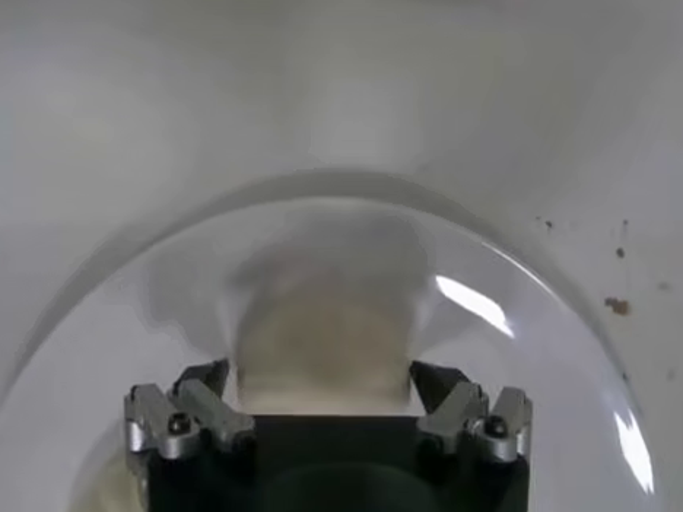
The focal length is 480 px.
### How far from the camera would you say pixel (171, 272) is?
Estimated at 21.5cm.

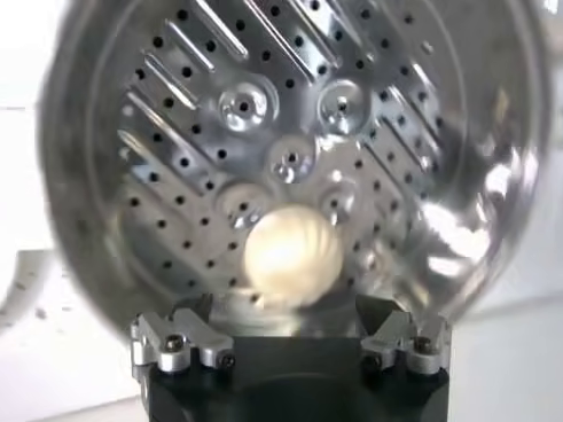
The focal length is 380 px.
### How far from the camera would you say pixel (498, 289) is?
Estimated at 58.6cm.

